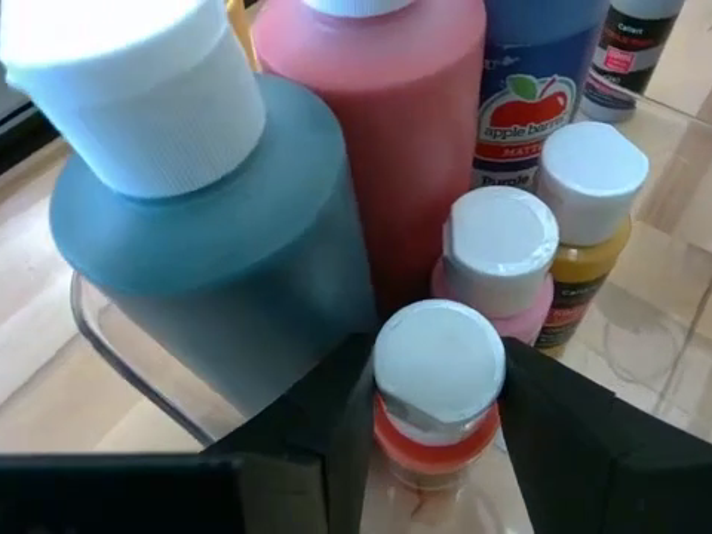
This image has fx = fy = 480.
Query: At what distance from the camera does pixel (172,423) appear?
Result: Approx. 203 mm
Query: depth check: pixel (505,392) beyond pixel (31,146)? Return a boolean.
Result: False
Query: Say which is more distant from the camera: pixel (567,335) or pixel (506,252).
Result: Pixel (567,335)
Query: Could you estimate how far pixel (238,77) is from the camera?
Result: Approx. 64 mm
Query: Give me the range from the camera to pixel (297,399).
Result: Approx. 75 mm
